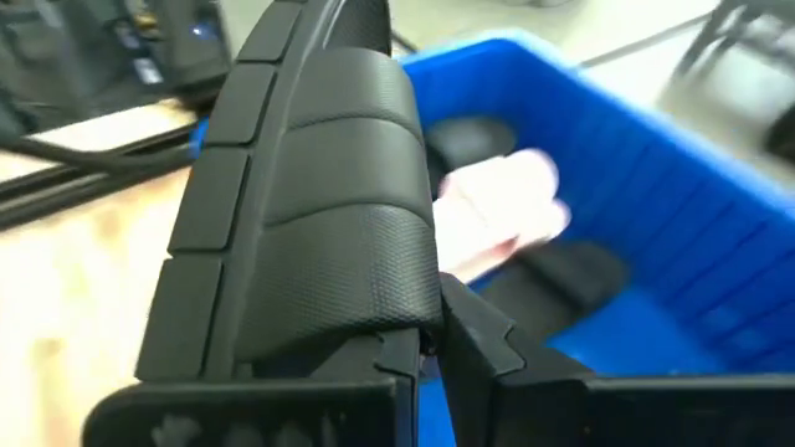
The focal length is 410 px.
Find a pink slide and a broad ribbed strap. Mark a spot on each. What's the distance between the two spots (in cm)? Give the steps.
Pink slide: pixel (498, 212), depth ≈ 47.8 cm
Broad ribbed strap: pixel (372, 298), depth ≈ 7.9 cm
Offset across the image ≈ 12.9 cm
Depth offset = 47.8 - 7.9 = 39.9 cm
Straight-line distance = √(offset across the image² + depth offset²) = √(12.9² + 39.9²) = 41.9 cm
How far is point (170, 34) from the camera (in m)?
0.533
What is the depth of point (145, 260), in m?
0.543
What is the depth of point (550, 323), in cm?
46.7
